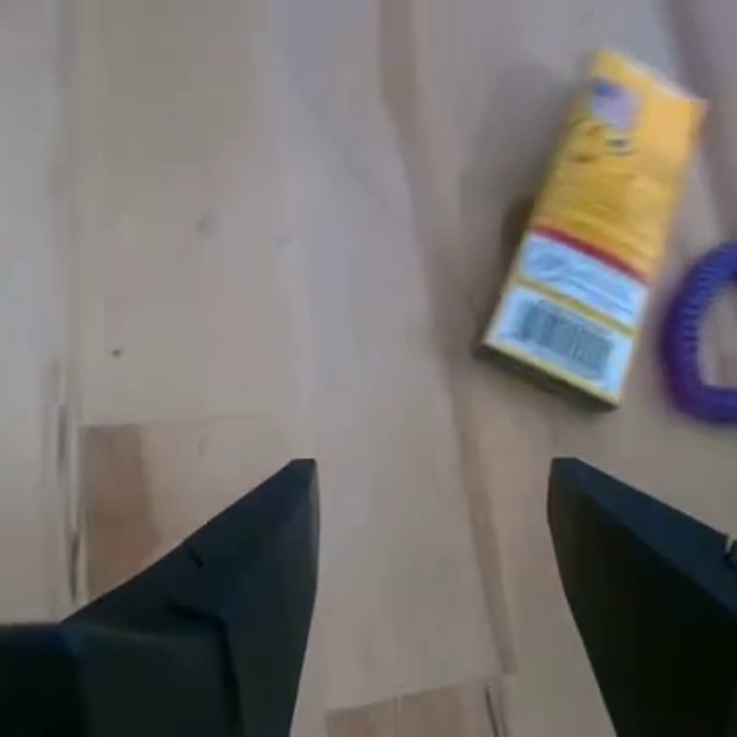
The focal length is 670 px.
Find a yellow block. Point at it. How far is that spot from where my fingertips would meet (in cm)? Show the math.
Where the fingertips would meet: at (448, 481), depth ≈ 10.9 cm
Yellow block: at (596, 226), depth ≈ 16.6 cm
Forward = object depth - fingertip depth = 16.6 - 10.9 = 5.7 cm
Right of the fingertips ≈ 4.3 cm
Down from the fingertips ≈ -5.4 cm
Distance = sqrt(forward^2 + right^2 + down^2) = sqrt(5.7^2 + 4.3^2 + (-5.4)^2) = 9.0 cm
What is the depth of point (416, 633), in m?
0.144
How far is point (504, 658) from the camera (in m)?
0.148
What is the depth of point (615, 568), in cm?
8.2
